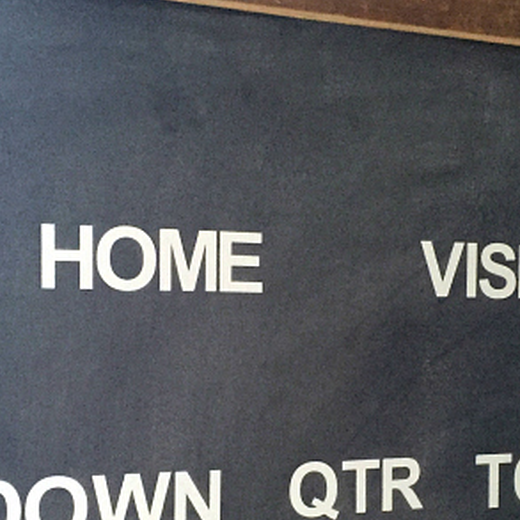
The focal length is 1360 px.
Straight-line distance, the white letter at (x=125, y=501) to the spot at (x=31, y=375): 11.5 centimeters.
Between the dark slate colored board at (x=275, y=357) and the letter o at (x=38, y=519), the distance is 21.3 centimeters.
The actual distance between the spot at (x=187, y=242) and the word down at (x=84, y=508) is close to 21.0 centimeters.
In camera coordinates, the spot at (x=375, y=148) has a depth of 106.3 centimeters.
